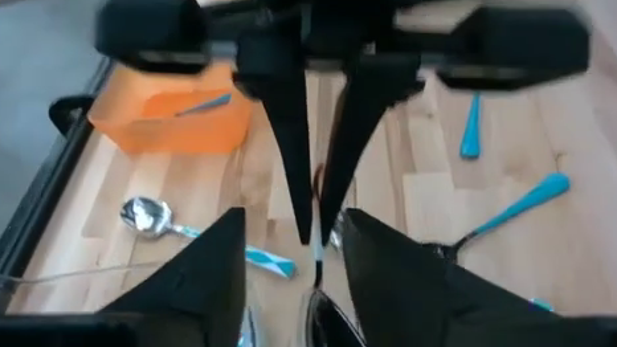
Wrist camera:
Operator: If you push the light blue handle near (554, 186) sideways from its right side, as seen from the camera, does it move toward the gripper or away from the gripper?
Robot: Toward the gripper.
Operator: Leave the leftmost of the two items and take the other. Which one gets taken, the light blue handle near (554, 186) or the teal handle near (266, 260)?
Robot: The light blue handle.
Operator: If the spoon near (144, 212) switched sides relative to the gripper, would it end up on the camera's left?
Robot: No.
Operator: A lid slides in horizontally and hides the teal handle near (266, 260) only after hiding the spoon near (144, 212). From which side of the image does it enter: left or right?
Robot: Left.
